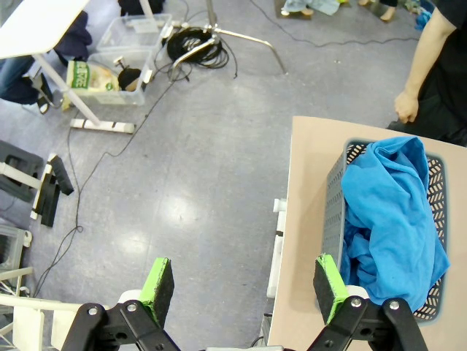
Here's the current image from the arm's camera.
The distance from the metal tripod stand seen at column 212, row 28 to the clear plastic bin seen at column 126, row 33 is 85.3cm.
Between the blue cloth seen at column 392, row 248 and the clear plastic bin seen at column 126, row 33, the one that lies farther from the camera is the clear plastic bin.
